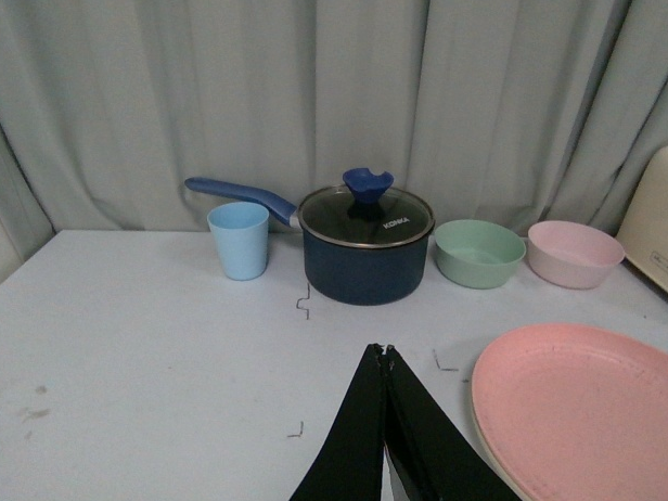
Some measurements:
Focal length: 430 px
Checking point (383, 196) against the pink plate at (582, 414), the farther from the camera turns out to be point (383, 196).
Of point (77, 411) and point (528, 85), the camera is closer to point (77, 411).
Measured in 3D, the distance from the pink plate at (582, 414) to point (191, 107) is 54 centimeters.
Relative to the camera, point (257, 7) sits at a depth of 48 centimeters.
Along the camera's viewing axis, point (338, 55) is 50 centimeters out.
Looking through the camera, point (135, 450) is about 36 centimeters away.
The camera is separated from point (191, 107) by 55 centimeters.
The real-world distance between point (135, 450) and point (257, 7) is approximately 46 centimeters.
